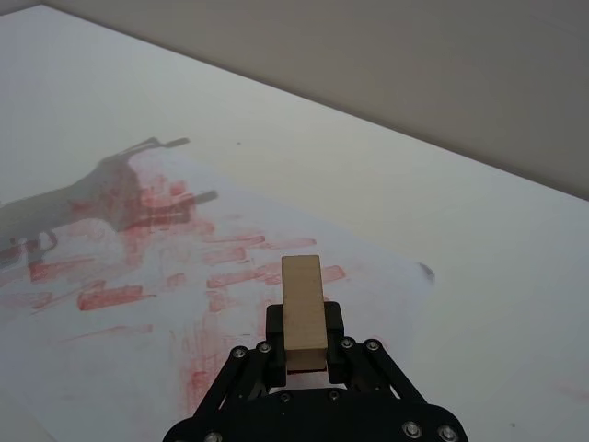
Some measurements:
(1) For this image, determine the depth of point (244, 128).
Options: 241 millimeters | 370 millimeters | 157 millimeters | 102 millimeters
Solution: 370 millimeters
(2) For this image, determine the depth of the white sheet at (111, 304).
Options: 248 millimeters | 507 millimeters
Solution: 248 millimeters
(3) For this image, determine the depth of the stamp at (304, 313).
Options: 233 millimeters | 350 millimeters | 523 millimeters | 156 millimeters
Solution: 156 millimeters
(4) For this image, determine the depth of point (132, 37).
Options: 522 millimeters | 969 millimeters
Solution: 522 millimeters
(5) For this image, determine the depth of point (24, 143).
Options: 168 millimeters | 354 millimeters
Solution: 354 millimeters
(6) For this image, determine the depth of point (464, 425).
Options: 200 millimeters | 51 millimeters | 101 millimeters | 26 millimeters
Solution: 200 millimeters
